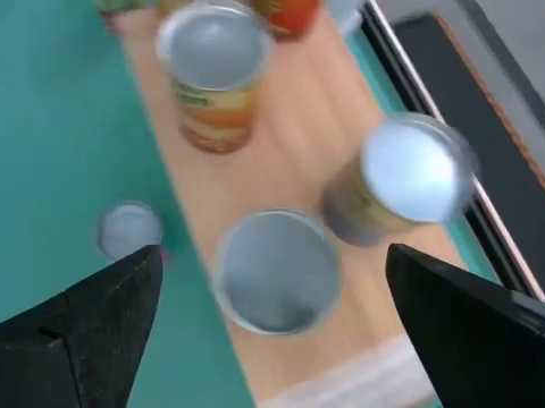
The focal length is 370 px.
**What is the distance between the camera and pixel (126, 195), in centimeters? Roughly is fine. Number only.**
44

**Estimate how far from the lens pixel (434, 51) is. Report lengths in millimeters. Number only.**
1555

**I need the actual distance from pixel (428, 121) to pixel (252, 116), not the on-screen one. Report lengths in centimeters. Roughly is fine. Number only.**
12

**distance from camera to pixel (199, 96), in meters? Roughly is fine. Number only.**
0.23

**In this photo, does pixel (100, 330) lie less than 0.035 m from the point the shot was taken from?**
No

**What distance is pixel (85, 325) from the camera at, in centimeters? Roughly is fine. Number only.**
6

